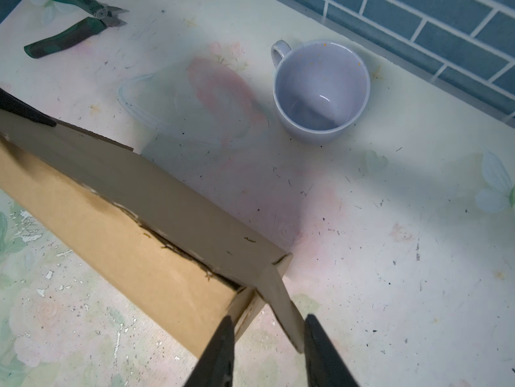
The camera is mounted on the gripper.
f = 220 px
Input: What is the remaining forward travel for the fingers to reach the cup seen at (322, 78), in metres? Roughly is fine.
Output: 0.30 metres ahead.
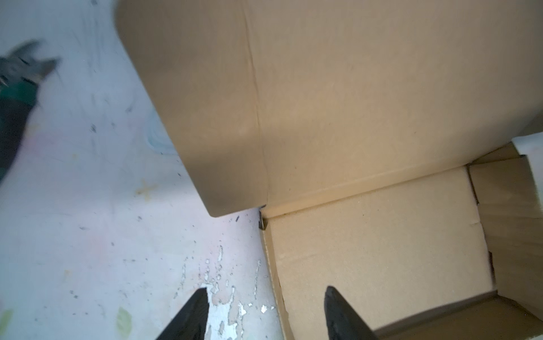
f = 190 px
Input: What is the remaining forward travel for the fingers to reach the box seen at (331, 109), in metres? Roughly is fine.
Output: 0.03 metres ahead.
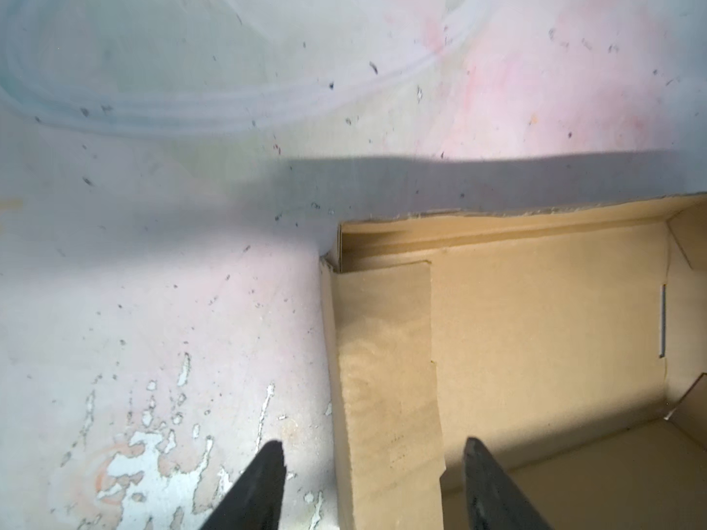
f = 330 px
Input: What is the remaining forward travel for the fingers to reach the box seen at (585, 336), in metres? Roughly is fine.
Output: 0.13 metres ahead.
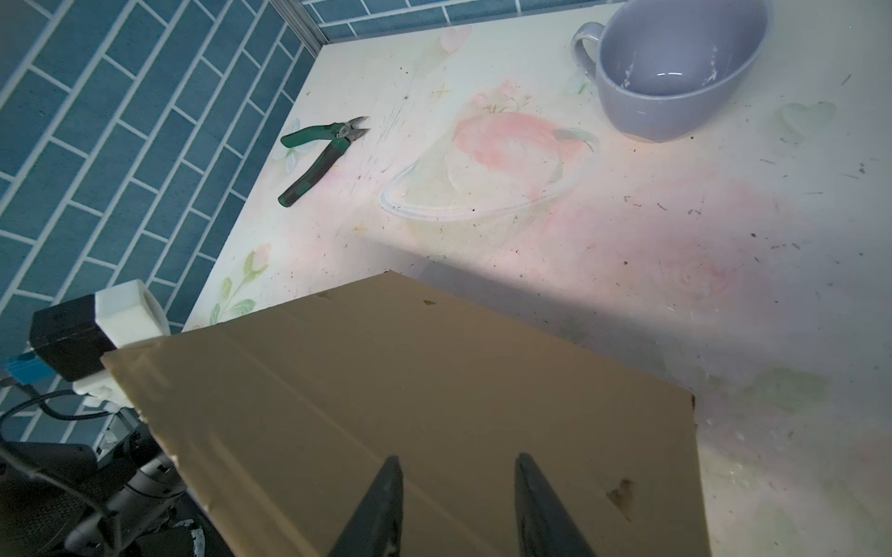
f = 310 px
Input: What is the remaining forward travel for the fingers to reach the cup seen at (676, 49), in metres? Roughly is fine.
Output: 0.31 metres ahead.
